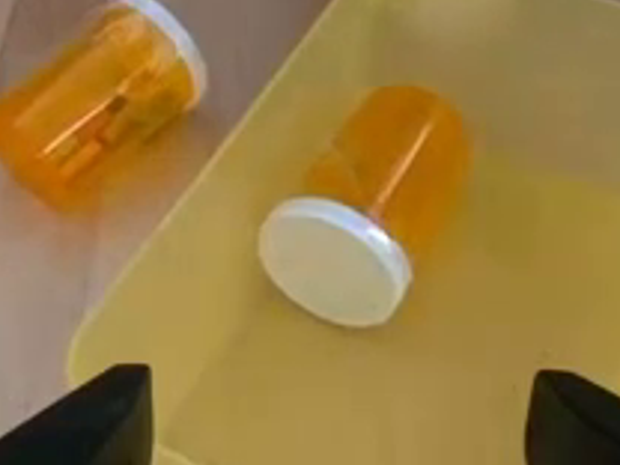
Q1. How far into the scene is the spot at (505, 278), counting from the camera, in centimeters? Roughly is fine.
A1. 31cm

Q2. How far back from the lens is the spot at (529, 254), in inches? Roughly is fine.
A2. 13in

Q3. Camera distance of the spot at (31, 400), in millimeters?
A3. 282mm

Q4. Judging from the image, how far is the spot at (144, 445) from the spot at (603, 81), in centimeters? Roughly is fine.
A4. 25cm

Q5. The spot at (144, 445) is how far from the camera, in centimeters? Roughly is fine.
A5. 10cm

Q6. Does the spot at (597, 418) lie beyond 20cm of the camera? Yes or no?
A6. No

